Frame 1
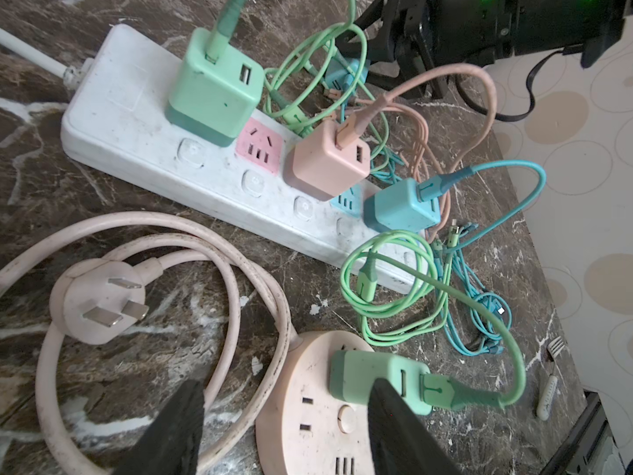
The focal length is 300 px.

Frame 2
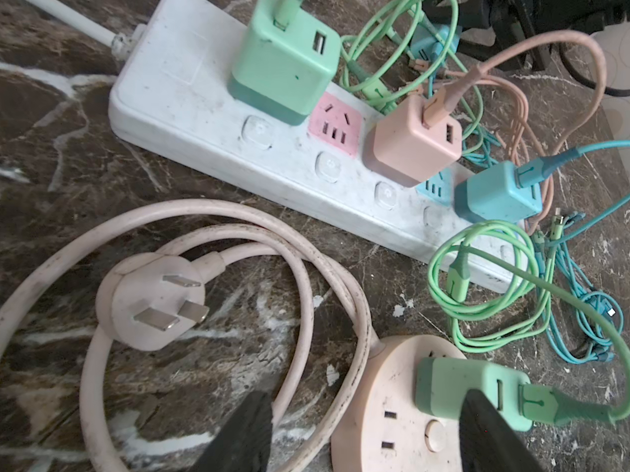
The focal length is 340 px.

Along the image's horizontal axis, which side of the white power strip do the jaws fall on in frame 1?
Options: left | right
right
